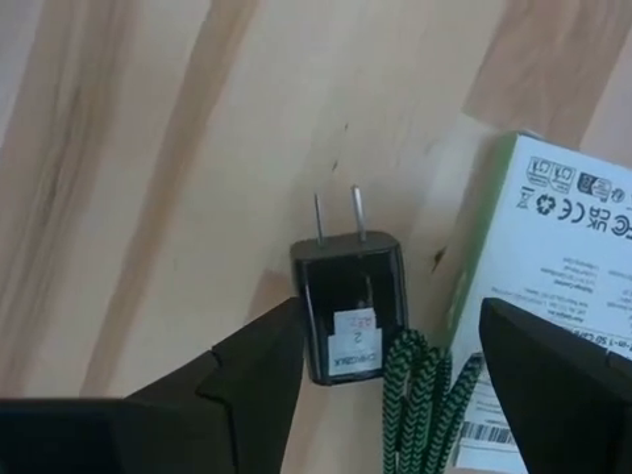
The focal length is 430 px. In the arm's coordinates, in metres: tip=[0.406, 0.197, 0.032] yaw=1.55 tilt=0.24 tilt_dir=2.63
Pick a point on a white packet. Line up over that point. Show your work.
White packet: at (585, 285)
Going straight down, the gripper lands at: (387, 298)
Offset right in the picture ≈ 0.072 m
Offset up in the picture ≈ -0.003 m
Picture right, in the arm's axes = (cos(yaw), sin(yaw)) = (cos(1.55), sin(1.55)) = (0.021, 1.000)
Picture up, in the arm's axes = (-sin(yaw), cos(yaw)) = (-1.000, 0.021)
Move = offset right × picture right + offset up × picture up = 0.072 × (0.021, 1.000) + (-0.003) × (-1.000, 0.021) = (0.005, 0.072) m
New position = tip + move = (0.406, 0.197) + (0.005, 0.072) = (0.411, 0.269) m
Length of the move = √(0.005² + 0.072²) = 0.072 m
Lined up to begin with (within 0.02 m)? 0.072 ≥ 0.02, so no
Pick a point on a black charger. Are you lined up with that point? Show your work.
Black charger: at (349, 306)
Going straight down, the gripper lands at: (387, 298)
Offset right in the picture ≈ -0.011 m
Offset up in the picture ≈ -0.002 m
Picture right, in the arm's axes = (cos(yaw), sin(yaw)) = (cos(1.55), sin(1.55)) = (0.021, 1.000)
Picture up, in the arm's axes = (-sin(yaw), cos(yaw)) = (-1.000, 0.021)
Move = offset right × picture right + offset up × picture up = -0.011 × (0.021, 1.000) + (-0.002) × (-1.000, 0.021) = (0.002, -0.011) m
New position = tip + move = (0.406, 0.197) + (0.002, -0.011) = (0.408, 0.186) m
Length of the move = √(0.002² + (-0.011)²) = 0.011 m
Lined up (within 0.02 m)? 0.011 < 0.02, so yes
